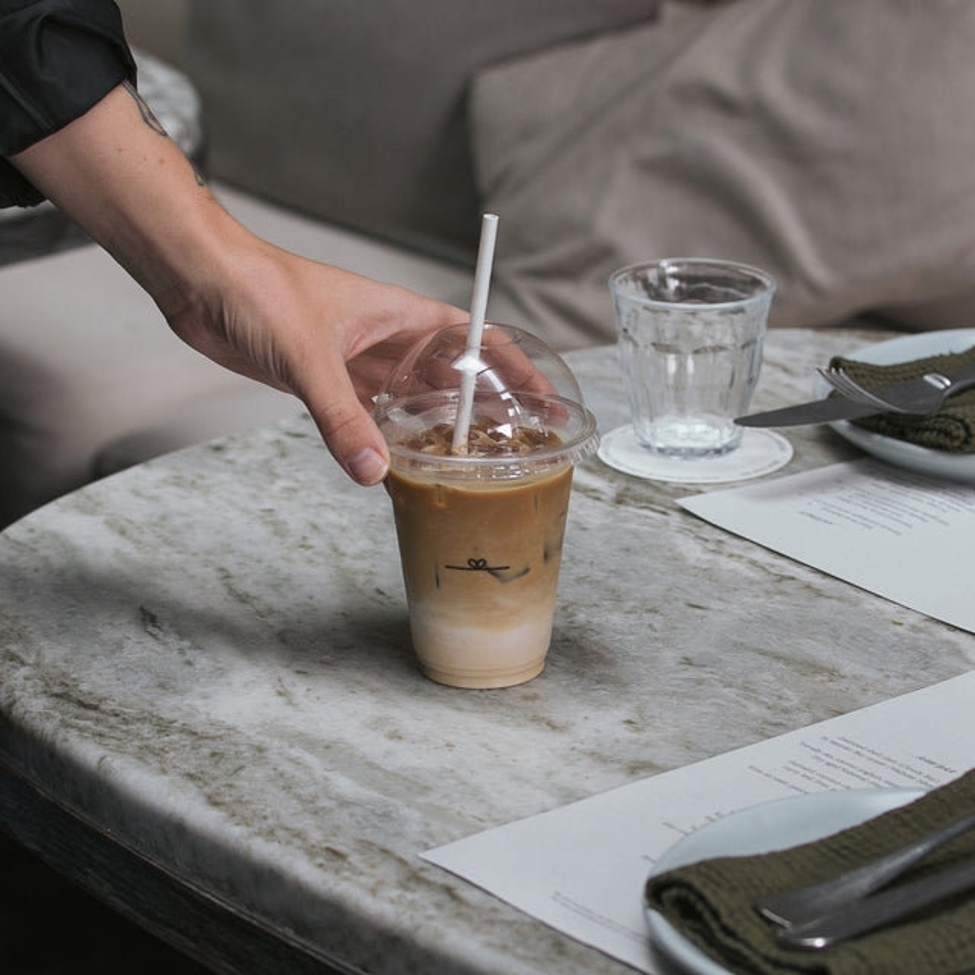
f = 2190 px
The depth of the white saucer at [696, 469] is 112.0 cm.
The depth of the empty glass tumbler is 114.2 cm.
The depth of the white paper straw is 89.7 cm.
